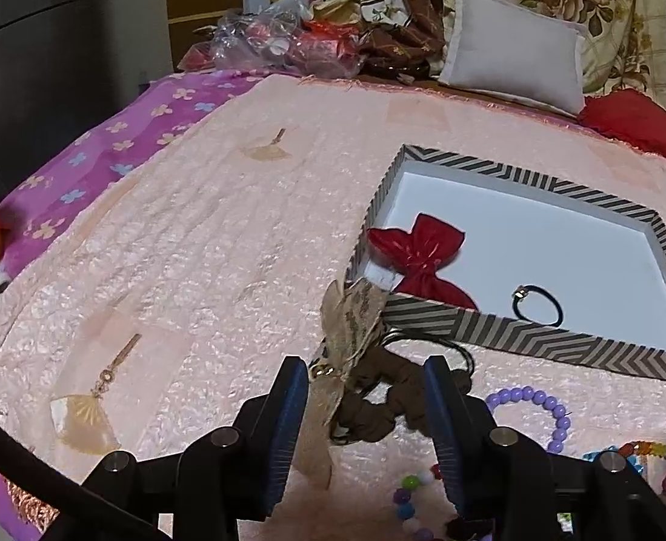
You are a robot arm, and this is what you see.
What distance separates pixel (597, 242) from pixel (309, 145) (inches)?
14.7 inches
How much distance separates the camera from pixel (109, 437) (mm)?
195 millimeters
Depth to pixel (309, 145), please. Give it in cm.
47.4 centimeters
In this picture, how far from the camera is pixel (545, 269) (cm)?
29.8 centimeters
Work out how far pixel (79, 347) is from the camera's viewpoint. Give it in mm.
243 millimeters
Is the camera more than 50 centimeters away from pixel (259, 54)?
yes
